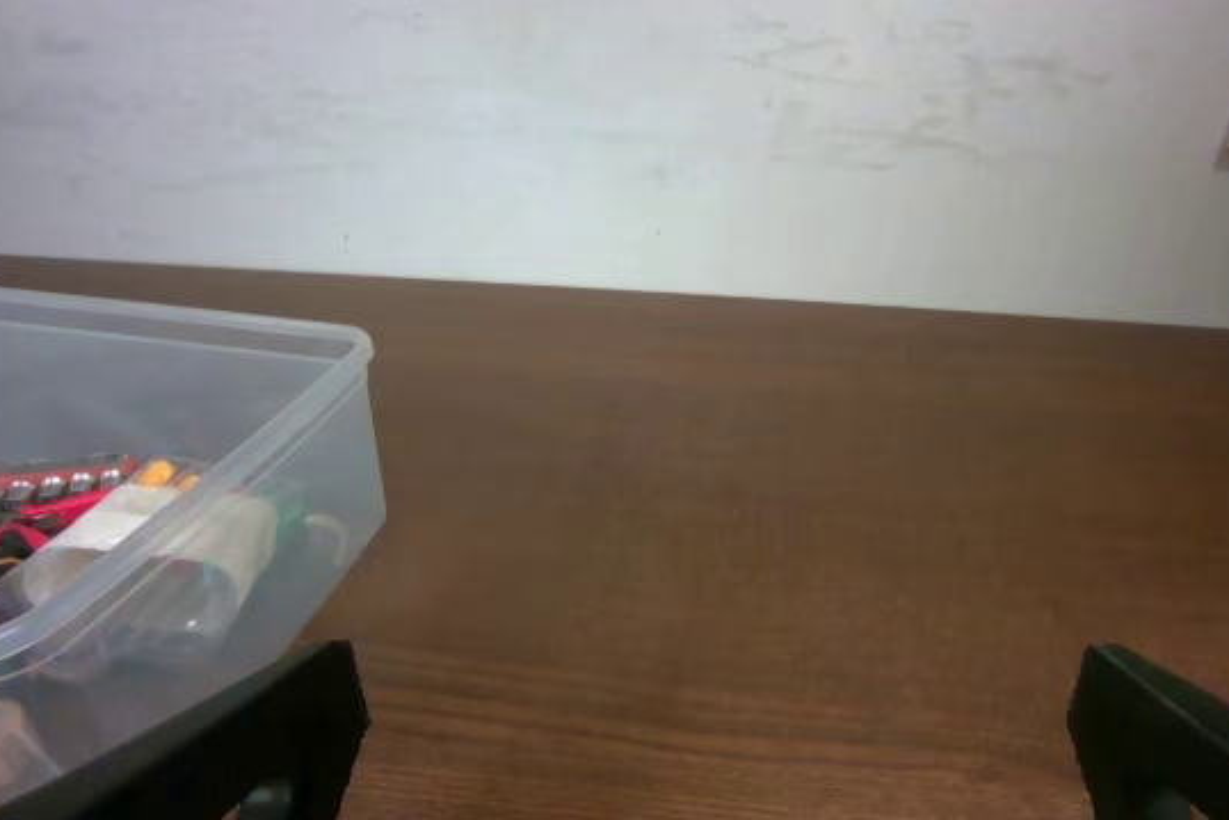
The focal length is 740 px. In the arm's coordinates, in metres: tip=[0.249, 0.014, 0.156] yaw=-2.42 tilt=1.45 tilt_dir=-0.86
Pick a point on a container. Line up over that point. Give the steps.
Container: pixel (220, 389)
Going straight down, the gripper lands: below the picture
Offset right in the picture ≈ -0.237 m
Offset up in the picture ≈ 0.250 m
Picture right, in the arm's axes = (cos(yaw), sin(yaw)) = (cos(-2.42), sin(-2.42)) = (-0.751, -0.661)
Picture up, in the arm's axes = (-sin(yaw), cos(yaw)) = (0.661, -0.751)
Move = offset right × picture right + offset up × picture up = -0.237 × (-0.751, -0.661) + 0.250 × (0.661, -0.751) = (0.343, -0.031) m
Goal = tip + move = (0.249, 0.014) + (0.343, -0.031) = (0.592, -0.017) m
Length of the move = √(0.343² + (-0.031)²) = 0.344 m
Lined up before the move (within 0.02 m)? 0.344 ≥ 0.02, so no
